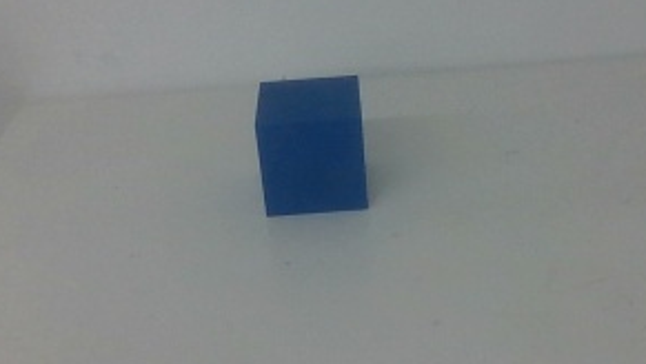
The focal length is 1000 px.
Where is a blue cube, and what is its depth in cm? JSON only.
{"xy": [314, 143], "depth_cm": 47.2}
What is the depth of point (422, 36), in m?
0.628
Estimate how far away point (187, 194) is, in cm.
52.3
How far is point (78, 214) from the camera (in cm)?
51.2
